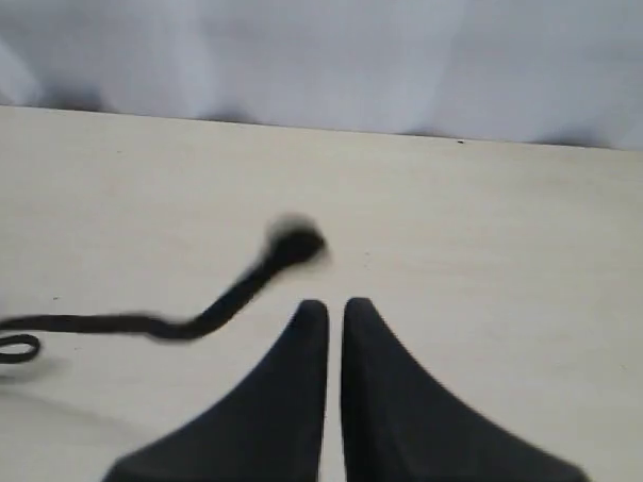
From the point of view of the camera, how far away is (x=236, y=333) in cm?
43.7

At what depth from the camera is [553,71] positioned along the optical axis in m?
0.483

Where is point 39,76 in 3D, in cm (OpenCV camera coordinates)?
(-30.8, -18.0, 57.0)

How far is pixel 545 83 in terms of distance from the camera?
49.7cm

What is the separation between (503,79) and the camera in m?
0.498

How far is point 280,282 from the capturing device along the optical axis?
466 millimetres

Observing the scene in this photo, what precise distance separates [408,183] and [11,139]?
0.422 metres

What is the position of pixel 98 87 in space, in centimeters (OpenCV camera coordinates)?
(-24.6, -16.9, 57.5)

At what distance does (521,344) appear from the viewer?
0.438 m

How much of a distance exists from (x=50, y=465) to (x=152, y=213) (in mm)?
226

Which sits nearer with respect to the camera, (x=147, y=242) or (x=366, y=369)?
(x=366, y=369)

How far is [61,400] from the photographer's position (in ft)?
1.316

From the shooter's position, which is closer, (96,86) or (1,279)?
(1,279)

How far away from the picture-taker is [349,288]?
464mm

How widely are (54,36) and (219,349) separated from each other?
1.181 feet

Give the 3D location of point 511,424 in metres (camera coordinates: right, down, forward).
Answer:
(0.141, 0.136, 0.401)

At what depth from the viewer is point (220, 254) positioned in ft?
1.577

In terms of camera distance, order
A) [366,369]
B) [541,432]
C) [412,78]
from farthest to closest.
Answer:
[412,78] > [541,432] > [366,369]

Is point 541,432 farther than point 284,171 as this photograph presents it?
No

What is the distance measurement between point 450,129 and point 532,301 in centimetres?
20.8

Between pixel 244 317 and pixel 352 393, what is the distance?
358 mm

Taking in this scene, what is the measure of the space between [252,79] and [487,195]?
26.9 centimetres

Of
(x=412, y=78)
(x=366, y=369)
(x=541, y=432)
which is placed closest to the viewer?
(x=366, y=369)
